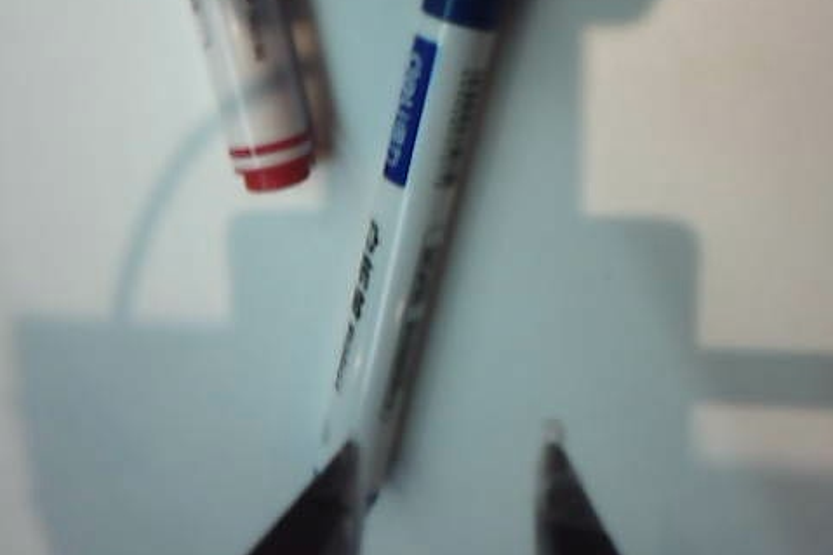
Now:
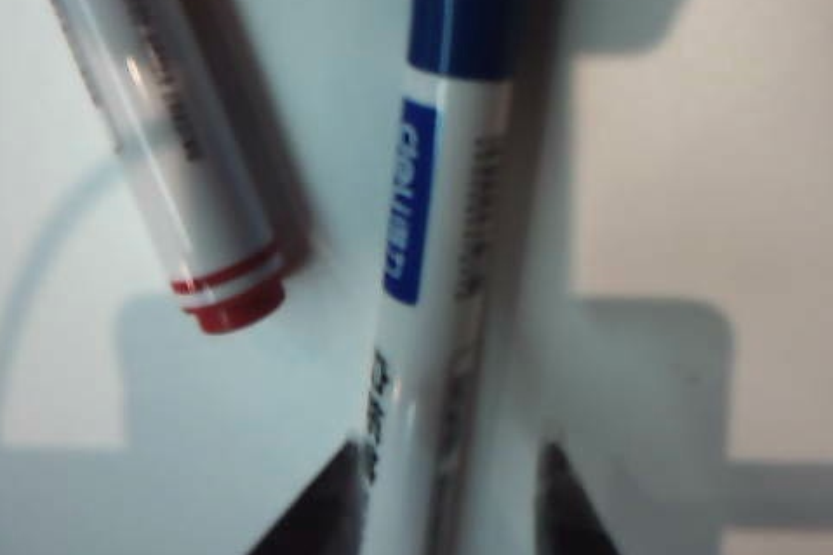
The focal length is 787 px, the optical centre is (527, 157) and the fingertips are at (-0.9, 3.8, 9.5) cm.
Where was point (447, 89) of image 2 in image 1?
[447, 31]
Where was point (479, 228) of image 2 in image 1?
[457, 137]
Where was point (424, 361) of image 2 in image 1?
[405, 232]
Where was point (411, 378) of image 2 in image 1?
[394, 243]
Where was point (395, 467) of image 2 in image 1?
[376, 309]
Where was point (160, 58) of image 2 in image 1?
out of view
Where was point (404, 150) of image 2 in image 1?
[410, 72]
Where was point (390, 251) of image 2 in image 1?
[391, 146]
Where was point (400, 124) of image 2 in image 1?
[410, 54]
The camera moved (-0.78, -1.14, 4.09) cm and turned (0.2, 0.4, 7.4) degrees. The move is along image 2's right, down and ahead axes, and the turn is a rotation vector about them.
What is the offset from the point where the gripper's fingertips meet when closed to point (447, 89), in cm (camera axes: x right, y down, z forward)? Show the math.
Match in image 1: (447, 31)
Lens distortion: small
With the camera's turn undone = (447, 31) rotated by (-0.2, -0.4, -7.4) degrees = (426, 45)
Shift in y = 45 − 89 = -44 px
Pixels from centre = 45 − 157 = -112 px
Depth = (focal length × move down − pixels from centre × move ahead) ÷ shift = (787 × (-1.14) − (-112) × 4.09) ÷ (-44) = (-897.18 − (-458.08)) ÷ (-44) = -439.1 ÷ (-44) = 10.0 cm
Right of the camera = (x − centre x) × depth ÷ focal length = (447 − 527) × 10.0 ÷ 787 = -1.0 cm
Down from the camera = (y − centre y) × depth ÷ focal length = (89 − 157) × 10.0 ÷ 787 = -0.9 cm
Offset = (right, down, depth) − fingertips = (-1.0, -0.9, 10.0) − (-0.9, 3.8, 9.5) = (-0.1, -4.7, 0.5) cm
Is that point where the fingertips would close? no
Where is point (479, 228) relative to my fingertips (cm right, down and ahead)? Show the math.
Match in image 1: (457, 137)
Lens distortion: small
With the camera's turn undone = (457, 137) rotated by (-0.2, -0.4, -7.4) degrees = (450, 149)
Shift in y = 149 − 228 = -79 px
Pixels from centre = 149 − 157 = -8 px
Depth = (focal length × move down − pixels from centre × move ahead) ÷ shift = (787 × (-1.14) − (-8) × 4.09) ÷ (-79) = (-897.18 − (-32.72)) ÷ (-79) = -864.46 ÷ (-79) = 10.9 cm
Right of the camera = (x − centre x) × depth ÷ focal length = (479 − 527) × 10.9 ÷ 787 = -0.7 cm
Down from the camera = (y − centre y) × depth ÷ focal length = (228 − 157) × 10.9 ÷ 787 = 1.0 cm
Offset = (right, down, depth) − fingertips = (-0.7, 1.0, 10.9) − (-0.9, 3.8, 9.5) = (0.2, -2.8, 1.4) cm
Is that point where the fingertips would close? no
